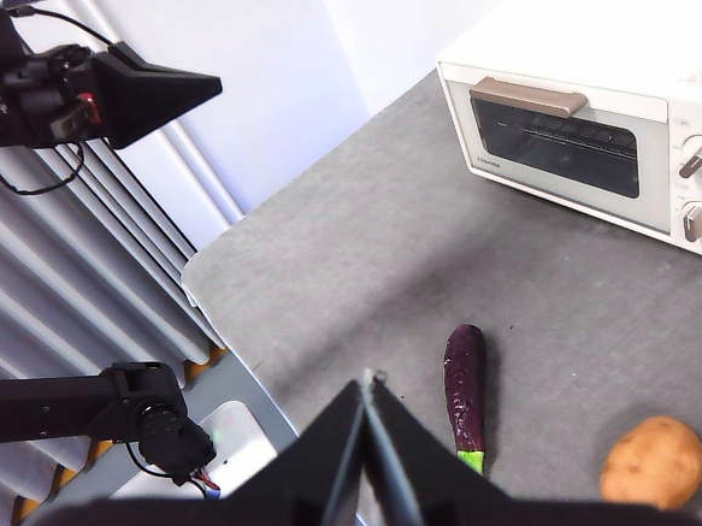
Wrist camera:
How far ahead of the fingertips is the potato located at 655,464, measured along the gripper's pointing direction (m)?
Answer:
Looks like 0.216 m.
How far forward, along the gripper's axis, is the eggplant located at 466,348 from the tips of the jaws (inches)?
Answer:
Still 15.2 in.
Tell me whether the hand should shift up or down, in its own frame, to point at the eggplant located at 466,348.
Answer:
Go down.
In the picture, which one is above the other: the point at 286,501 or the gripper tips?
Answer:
The gripper tips appear above the point at 286,501 in the picture.
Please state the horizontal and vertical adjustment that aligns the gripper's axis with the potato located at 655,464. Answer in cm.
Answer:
Move the gripper 21.6 cm to the right and 19.9 cm down.
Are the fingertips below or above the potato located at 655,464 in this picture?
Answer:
In the picture, the fingertips are above the potato located at 655,464.
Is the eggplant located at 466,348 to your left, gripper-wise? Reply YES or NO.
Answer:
NO
